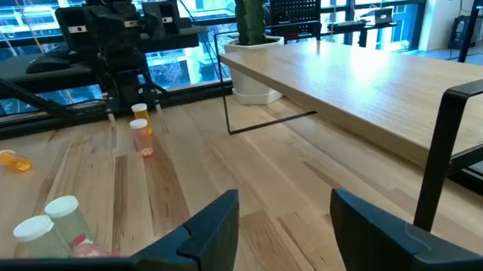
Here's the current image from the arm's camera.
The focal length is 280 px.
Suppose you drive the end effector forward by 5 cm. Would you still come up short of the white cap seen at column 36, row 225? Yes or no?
yes

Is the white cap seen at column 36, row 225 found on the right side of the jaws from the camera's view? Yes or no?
no

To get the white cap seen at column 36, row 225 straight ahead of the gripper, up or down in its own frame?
down

